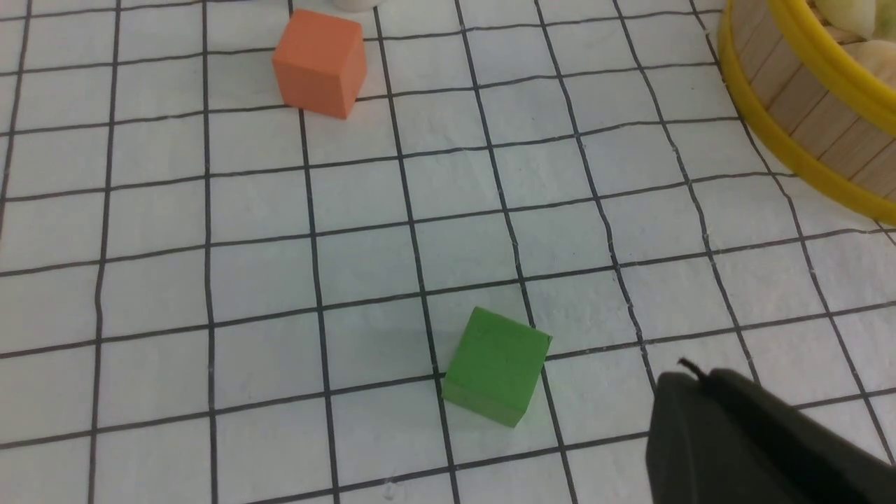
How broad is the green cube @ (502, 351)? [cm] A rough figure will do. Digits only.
3
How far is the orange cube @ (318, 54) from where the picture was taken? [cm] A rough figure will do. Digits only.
31
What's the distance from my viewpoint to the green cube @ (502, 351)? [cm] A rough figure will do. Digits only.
25
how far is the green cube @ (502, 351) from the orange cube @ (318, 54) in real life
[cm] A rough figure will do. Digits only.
17
